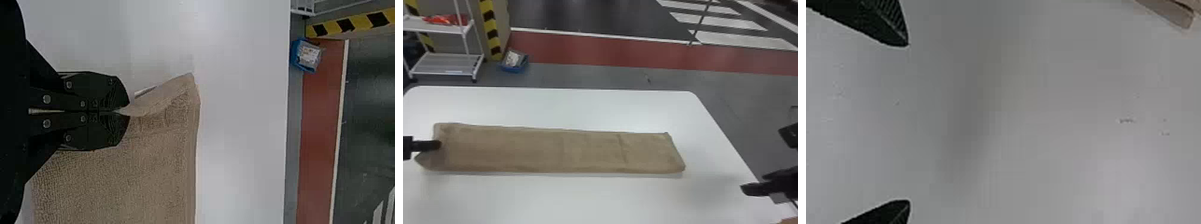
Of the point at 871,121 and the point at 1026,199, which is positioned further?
the point at 1026,199

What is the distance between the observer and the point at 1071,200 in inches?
11.49

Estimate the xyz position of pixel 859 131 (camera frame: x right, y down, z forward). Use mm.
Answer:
(-104, 14, 248)

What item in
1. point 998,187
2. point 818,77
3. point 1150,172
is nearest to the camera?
point 818,77

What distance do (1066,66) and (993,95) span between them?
6.9cm

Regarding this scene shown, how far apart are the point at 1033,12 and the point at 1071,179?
149mm

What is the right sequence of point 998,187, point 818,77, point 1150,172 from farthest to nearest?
point 1150,172
point 998,187
point 818,77

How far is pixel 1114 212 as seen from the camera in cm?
30.4

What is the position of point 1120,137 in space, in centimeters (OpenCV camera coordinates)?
(11.1, 2.4, 29.8)

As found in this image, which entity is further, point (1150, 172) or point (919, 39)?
point (1150, 172)

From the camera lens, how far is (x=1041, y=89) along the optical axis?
0.276 meters

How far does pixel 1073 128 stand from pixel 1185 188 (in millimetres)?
148

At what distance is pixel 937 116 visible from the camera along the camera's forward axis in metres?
0.259

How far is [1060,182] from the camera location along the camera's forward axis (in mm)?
288

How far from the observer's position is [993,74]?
0.266 m

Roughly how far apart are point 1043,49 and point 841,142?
0.558 feet

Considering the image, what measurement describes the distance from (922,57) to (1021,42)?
0.079 meters

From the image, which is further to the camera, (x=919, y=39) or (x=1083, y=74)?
(x=1083, y=74)

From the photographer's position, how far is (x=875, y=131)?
0.820 ft

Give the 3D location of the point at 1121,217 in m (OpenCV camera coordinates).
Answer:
(0.116, 0.103, 0.306)

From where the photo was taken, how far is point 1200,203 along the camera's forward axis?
0.329m

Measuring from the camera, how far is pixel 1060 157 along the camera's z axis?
285mm

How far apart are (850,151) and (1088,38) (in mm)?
211
